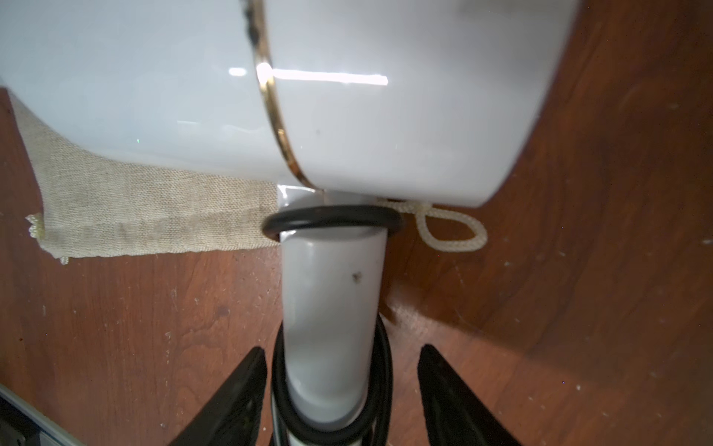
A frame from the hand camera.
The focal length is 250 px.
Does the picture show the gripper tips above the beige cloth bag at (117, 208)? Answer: No.
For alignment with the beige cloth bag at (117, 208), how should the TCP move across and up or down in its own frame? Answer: The offset is 131 mm to the left and 30 mm up.
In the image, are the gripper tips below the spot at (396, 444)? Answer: No.
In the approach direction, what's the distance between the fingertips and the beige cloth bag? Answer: Something like 66 mm.
